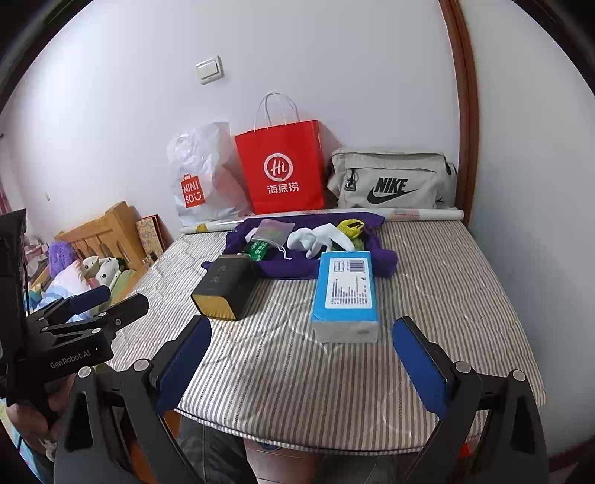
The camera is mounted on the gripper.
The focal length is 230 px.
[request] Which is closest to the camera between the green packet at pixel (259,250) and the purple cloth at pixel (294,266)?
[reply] The purple cloth
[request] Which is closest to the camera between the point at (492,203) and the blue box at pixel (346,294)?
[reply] The blue box at pixel (346,294)
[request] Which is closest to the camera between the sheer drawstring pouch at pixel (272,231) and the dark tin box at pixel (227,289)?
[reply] The dark tin box
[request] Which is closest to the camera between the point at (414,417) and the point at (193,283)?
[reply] The point at (414,417)
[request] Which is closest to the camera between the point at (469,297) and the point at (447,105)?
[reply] The point at (469,297)
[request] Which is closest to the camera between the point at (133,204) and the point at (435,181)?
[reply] The point at (435,181)
